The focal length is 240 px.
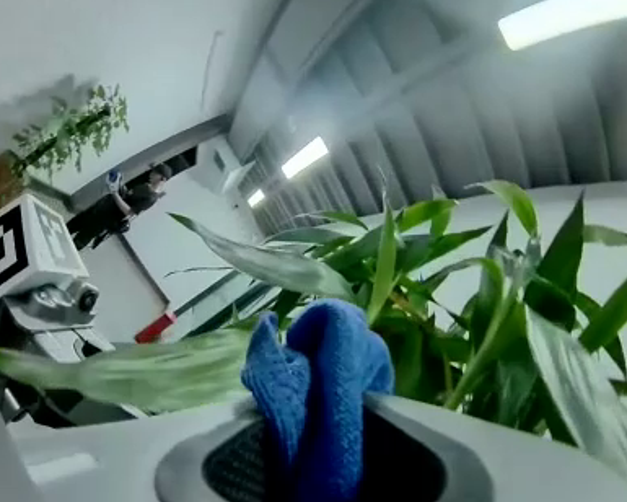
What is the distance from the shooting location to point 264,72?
2.658 m

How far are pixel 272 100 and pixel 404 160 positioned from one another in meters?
1.872

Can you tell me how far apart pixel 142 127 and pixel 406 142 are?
11.388ft

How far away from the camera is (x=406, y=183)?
237.2cm

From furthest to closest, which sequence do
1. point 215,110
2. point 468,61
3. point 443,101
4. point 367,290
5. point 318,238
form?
point 215,110 → point 443,101 → point 468,61 → point 318,238 → point 367,290

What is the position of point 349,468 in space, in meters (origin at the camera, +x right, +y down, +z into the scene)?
(0.011, 0.074, 0.065)

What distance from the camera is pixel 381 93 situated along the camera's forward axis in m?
1.981

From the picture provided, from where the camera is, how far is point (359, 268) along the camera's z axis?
0.296 metres

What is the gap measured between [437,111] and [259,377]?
2.258 metres

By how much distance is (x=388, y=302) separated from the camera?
0.244 m

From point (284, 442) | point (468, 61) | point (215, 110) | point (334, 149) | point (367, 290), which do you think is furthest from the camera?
point (215, 110)

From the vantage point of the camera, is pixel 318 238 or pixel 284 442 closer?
pixel 284 442

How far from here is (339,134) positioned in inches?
107.51

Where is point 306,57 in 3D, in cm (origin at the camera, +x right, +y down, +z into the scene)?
(-9.0, -187.1, 207.2)

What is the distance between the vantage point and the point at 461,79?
4.637ft

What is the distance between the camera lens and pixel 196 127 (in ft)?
12.555

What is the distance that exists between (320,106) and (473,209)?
6.802ft

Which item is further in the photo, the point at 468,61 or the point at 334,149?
the point at 334,149

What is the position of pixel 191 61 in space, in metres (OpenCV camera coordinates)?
(-1.456, -2.241, 2.390)

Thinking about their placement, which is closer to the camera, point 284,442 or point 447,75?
point 284,442

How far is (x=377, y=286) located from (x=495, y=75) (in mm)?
1938

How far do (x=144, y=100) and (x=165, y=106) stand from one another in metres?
0.389

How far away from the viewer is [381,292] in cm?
23.6
